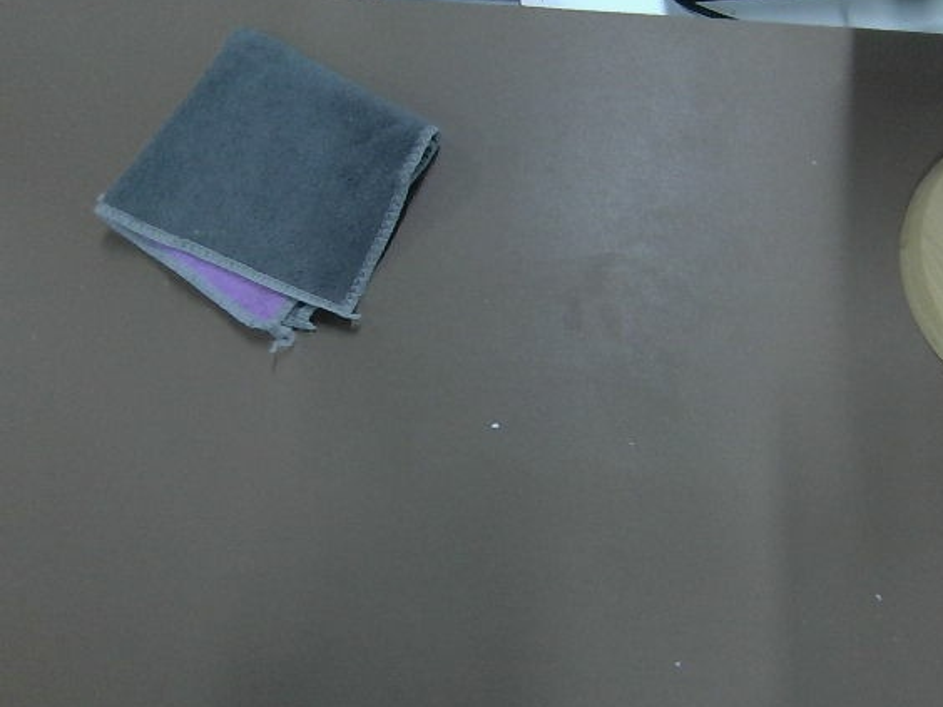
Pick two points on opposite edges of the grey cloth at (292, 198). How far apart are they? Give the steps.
True size ≈ 12.3 cm
Endpoints: (163, 128), (383, 248)
Size in the image = sqrt((383 - 163)^2 + (248 - 128)^2) = 251 px
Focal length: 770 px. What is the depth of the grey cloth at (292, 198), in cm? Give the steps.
Depth = focal length * true size / size in the image = 770 * 12.3 / 251 = 37.7 cm
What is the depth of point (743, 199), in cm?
37.9
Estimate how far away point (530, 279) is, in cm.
36.9
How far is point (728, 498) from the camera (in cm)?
34.4
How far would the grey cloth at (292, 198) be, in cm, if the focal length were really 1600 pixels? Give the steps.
Depth = focal length * true size / size in the image = 1600 * 12.3 / 251 = 78.4 cm
